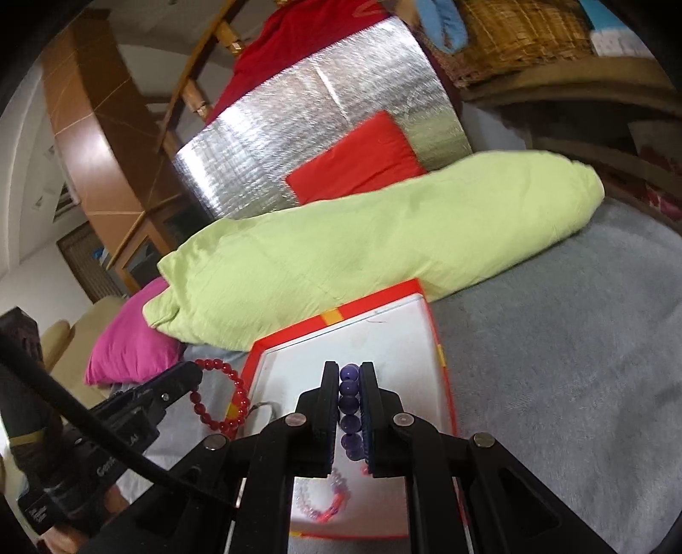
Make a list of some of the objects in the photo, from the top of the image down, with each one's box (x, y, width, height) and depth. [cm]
1. silver foil sheet: [174, 17, 297, 202]; 81.6 cm
2. red pillow: [286, 111, 141, 94]; 69.4 cm
3. light green bolster pillow: [144, 151, 460, 200]; 37.8 cm
4. white box with red rim: [241, 279, 215, 260]; 30.1 cm

